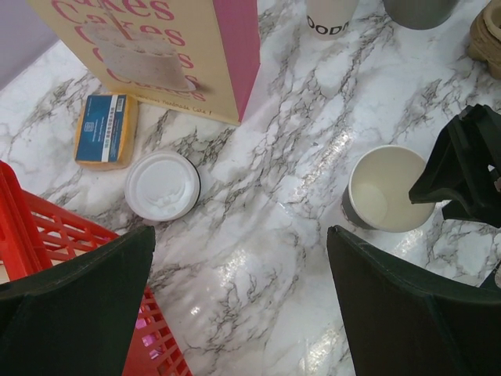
- sensor-to-round white lid at 162,185 distance: 15.7 inches
- the round white lid at 162,185 real width: 3.8 inches
- camera range to the cup at 390,188: 14.5 inches
